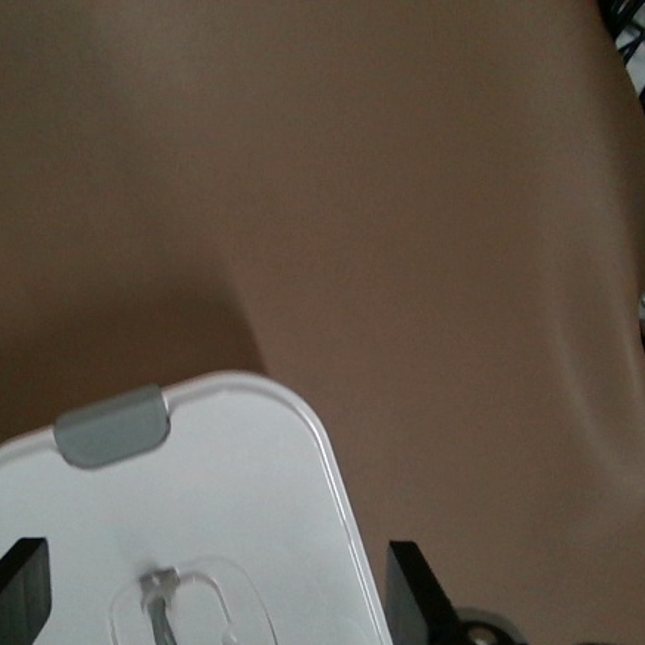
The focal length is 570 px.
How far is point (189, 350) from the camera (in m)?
0.484
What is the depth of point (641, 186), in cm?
50.2
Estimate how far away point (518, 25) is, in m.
0.471
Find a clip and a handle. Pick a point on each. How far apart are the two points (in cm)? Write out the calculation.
Clip: at (111, 425), depth ≈ 34.2 cm
Handle: at (167, 636), depth ≈ 37.6 cm
Difference across the image ≈ 14.6 cm
Depth difference = 37.6 − 34.2 = 3.4 cm
Distance = √(difference across the image² + depth difference²) = √(14.6² + 3.4²) = 15.0 cm
